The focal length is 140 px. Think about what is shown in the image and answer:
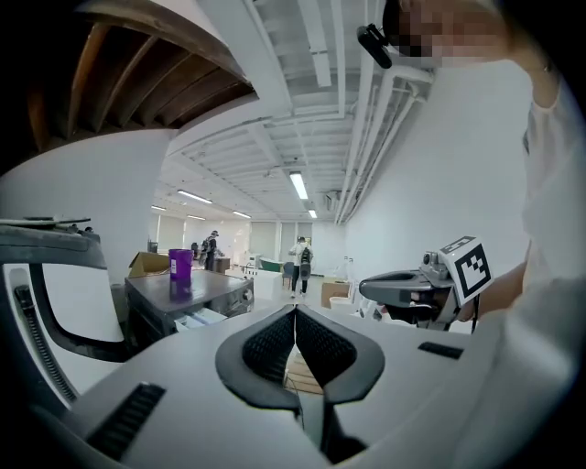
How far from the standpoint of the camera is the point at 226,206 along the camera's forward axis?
15.460 feet

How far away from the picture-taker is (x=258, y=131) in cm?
146.2

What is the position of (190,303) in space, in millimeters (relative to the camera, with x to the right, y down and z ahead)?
(-404, 272, 441)

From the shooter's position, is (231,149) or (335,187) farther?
(335,187)

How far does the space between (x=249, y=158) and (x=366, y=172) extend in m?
2.129

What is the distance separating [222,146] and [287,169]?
121.8cm

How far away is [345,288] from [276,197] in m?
3.217

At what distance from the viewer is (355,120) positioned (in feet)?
3.362

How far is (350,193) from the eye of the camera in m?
2.699

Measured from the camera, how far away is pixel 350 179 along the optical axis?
2.159 m

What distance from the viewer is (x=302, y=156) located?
2188 millimetres

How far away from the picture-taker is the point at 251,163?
245.0 cm

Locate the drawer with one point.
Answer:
[198, 319]

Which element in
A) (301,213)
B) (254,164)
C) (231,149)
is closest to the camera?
(231,149)

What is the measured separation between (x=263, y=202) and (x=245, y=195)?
94.4 centimetres

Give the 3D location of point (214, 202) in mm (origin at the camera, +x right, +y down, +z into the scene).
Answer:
(-2758, -1136, 4438)

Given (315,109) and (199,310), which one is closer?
(199,310)

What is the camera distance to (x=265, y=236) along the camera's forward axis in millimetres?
4970
